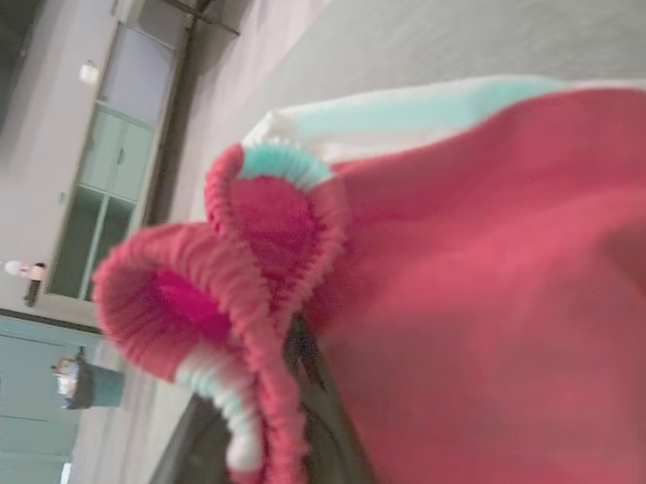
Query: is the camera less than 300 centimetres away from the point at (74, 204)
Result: Yes.
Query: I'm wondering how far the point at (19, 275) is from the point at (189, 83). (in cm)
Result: 149 centimetres.
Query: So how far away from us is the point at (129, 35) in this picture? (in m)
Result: 2.31 metres.
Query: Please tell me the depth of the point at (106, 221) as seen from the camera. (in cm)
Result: 211 centimetres.
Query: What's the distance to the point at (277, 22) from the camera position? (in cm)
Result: 163 centimetres.
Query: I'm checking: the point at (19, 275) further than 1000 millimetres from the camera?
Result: Yes.
